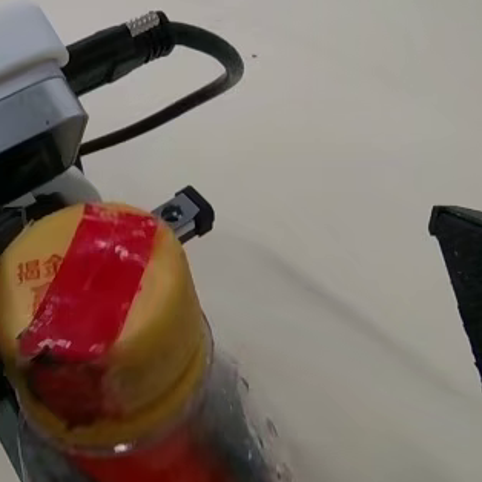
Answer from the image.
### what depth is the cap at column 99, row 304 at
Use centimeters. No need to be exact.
Estimated at 8cm.

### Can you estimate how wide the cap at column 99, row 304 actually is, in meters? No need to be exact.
It's about 0.03m across.

